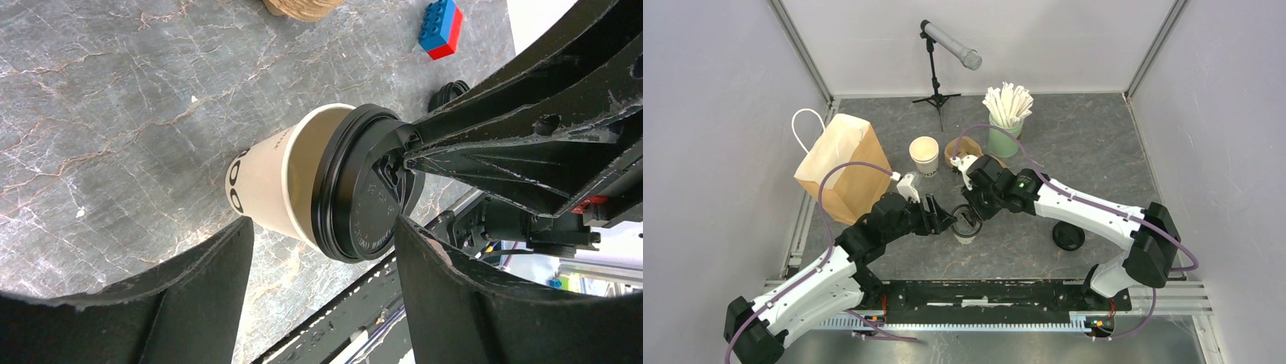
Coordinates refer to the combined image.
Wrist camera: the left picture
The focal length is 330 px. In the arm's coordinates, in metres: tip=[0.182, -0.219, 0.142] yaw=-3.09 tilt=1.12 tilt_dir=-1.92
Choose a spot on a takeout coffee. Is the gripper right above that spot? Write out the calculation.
Takeout coffee: at (266, 179)
Going straight down, the gripper lands at: (305, 223)
Error right in the image ≈ -0.004 m
Error up in the image ≈ 0.024 m
Image right, in the arm's axes = (cos(yaw), sin(yaw)) = (cos(-3.09), sin(-3.09)) = (-0.999, -0.052)
Image up, in the arm's axes = (-sin(yaw), cos(yaw)) = (0.052, -0.999)
Move = error right × image right + error up × image up = -0.004 × (-0.999, -0.052) + 0.024 × (0.052, -0.999) = (0.005, -0.024) m
Target = tip + move = (0.182, -0.219) + (0.005, -0.024) = (0.187, -0.243) m
Distance to move = √(0.005² + (-0.024)²) = 0.025 m
Lined up (within 0.02 m)? 0.025 ≥ 0.02, so no
